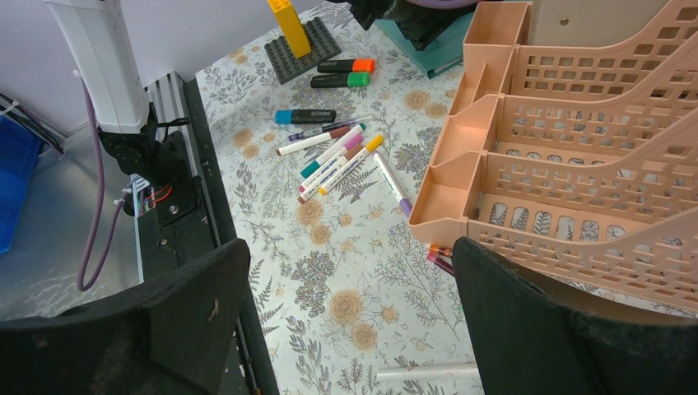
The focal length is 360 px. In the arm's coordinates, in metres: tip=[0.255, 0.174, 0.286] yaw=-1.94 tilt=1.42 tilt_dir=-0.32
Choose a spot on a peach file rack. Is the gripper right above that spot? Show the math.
Peach file rack: pixel (560, 177)
Spot straight below the gripper: (428, 346)
Gap right in the image ≈ 0.156 m
Gap up in the image ≈ 0.144 m
Image right, in the arm's axes = (cos(yaw), sin(yaw)) = (cos(-1.94), sin(-1.94)) = (-0.361, -0.933)
Image up, in the arm's axes = (-sin(yaw), cos(yaw)) = (0.933, -0.361)
Move = gap right × image right + gap up × image up = 0.156 × (-0.361, -0.933) + 0.144 × (0.933, -0.361) = (0.078, -0.198) m
Goal = tip + move = (0.255, 0.174) + (0.078, -0.198) = (0.333, -0.024) m
Distance to move = √(0.078² + (-0.198)²) = 0.213 m
Lined up (within 0.02 m)? 0.213 ≥ 0.02, so no
